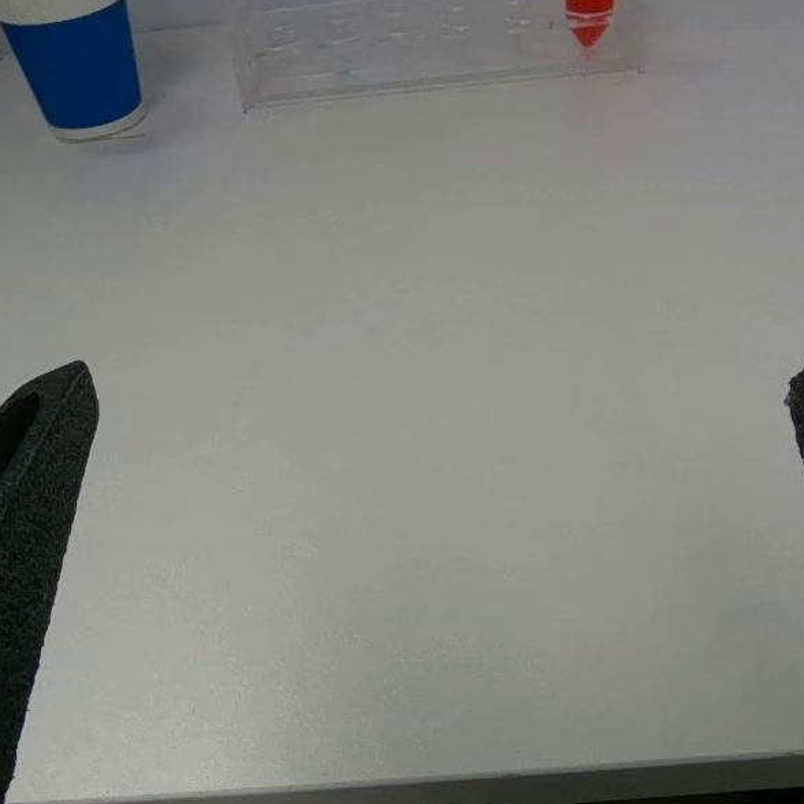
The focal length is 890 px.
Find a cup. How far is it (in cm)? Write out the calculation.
Location: (64, 12)
Edge pixels: (14, 53), (130, 32)
Size in the image = √((130 - 14)² + (53 - 32)²) = 118 px
Actual size ≈ 6.5 cm
Depth = focal length · actual size / size in the image = 890 · 6.5 / 118 = 49.0 cm
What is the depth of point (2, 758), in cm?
8.9
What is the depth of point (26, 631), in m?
0.096
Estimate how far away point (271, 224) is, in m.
0.431
